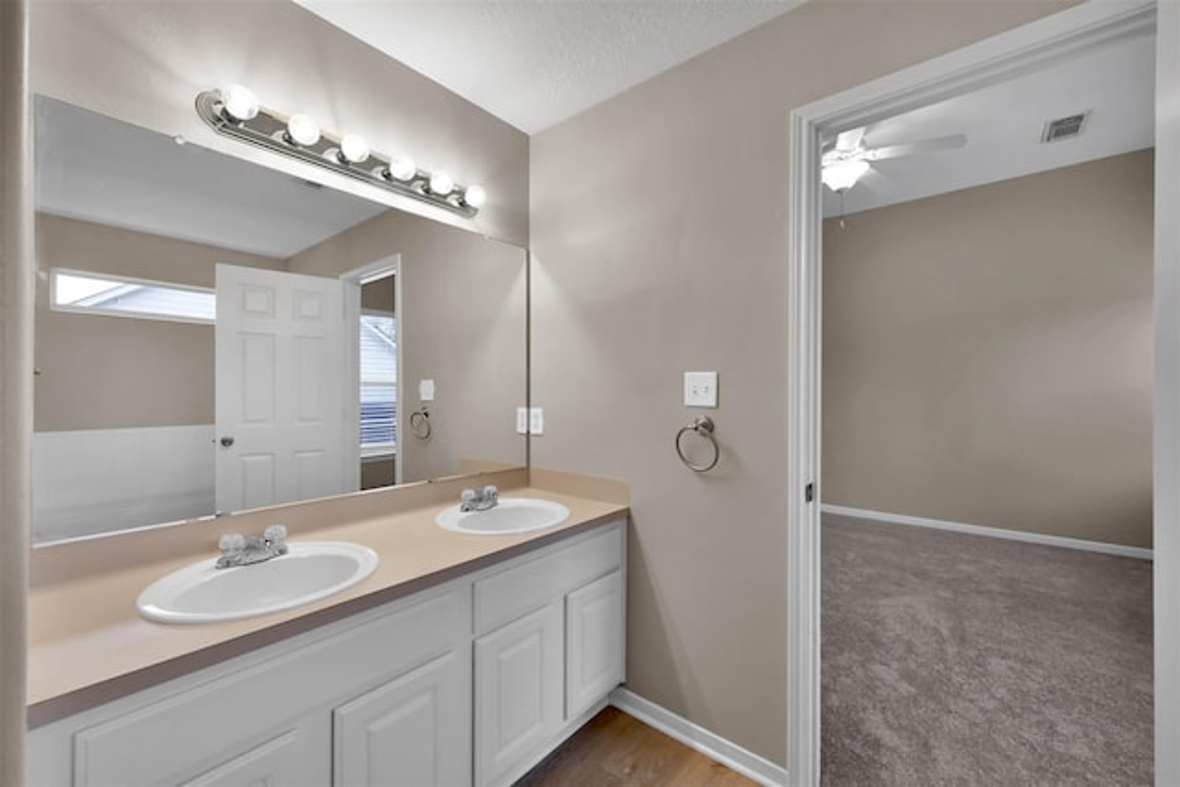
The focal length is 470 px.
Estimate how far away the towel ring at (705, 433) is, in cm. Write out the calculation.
Edge pixels: (699, 416), (699, 473)
Physical size ≈ 19.8 cm
Apparent size = 473 − 416 = 57 px
Distance from the camera = focal length × physical size ÷ apparent size = 470 × 19.8 ÷ 57 = 163.3 cm
